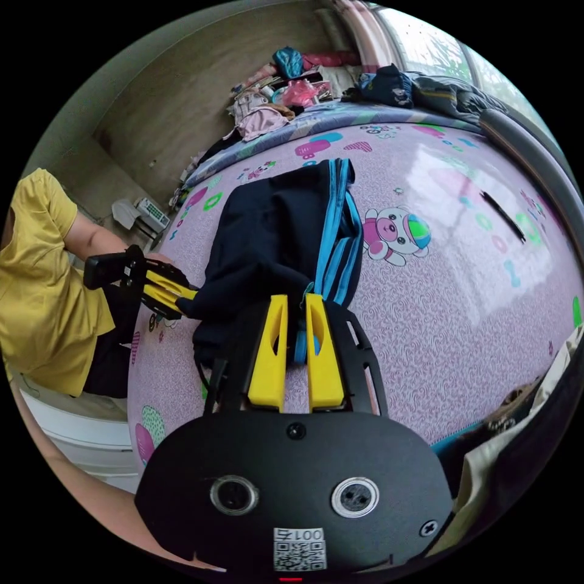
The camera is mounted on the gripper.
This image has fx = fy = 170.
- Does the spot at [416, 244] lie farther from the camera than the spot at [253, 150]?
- No
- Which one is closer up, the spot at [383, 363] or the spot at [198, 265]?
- The spot at [383, 363], by the look of it.
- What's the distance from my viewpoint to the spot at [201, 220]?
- The spot at [201, 220] sits about 0.698 m away.
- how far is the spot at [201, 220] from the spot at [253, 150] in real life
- That's roughly 0.656 m.
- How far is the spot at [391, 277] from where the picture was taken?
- Roughly 0.303 m from the viewpoint.
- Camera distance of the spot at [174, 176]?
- It's about 3.371 m away.
